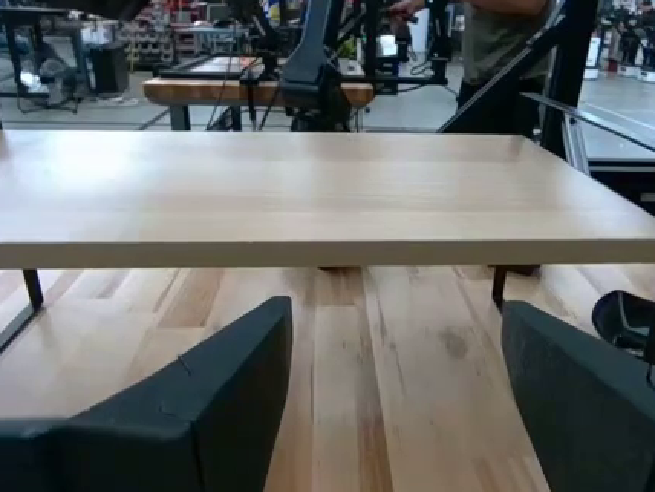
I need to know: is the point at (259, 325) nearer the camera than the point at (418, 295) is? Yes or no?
Yes
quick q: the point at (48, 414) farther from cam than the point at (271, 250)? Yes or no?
Yes
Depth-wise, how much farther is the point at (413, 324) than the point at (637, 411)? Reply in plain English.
36.0 cm.
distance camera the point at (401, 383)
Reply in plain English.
Around 35.6 cm.
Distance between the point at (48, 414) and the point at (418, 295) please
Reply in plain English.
My estimate is 30.1 cm.
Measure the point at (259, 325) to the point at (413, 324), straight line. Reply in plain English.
Roughly 34.6 cm in a straight line.
